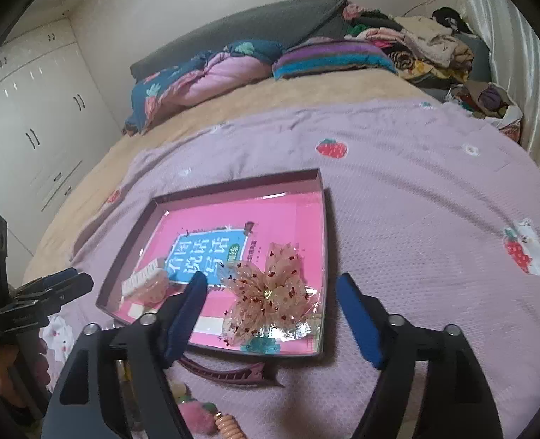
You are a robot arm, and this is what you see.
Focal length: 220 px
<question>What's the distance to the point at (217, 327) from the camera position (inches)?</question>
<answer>Close to 7.9 in.</answer>
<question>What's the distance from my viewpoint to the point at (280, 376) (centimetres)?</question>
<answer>Estimated at 15.3 cm.</answer>
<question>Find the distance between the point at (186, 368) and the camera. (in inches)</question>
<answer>Close to 6.3 in.</answer>
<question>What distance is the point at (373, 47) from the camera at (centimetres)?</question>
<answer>Maybe 74.7 cm.</answer>
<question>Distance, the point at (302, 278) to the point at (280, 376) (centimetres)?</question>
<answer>Somewhere around 10.2 cm.</answer>
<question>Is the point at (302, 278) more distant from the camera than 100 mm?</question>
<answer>yes</answer>
